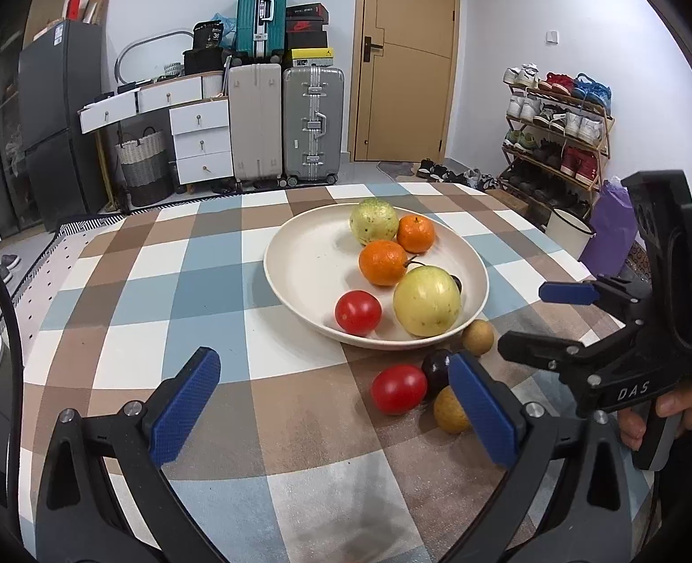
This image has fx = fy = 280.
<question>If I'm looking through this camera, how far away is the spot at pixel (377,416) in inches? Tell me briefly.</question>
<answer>Depth: 5.9 inches.</answer>
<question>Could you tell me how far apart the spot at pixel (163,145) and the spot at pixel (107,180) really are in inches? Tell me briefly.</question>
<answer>roughly 18.8 inches</answer>
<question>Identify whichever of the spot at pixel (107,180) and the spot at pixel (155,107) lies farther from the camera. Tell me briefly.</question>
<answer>the spot at pixel (107,180)</answer>
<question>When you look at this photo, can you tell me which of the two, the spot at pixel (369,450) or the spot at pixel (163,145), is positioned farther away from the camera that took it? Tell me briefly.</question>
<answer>The spot at pixel (163,145) is the more distant one.</answer>
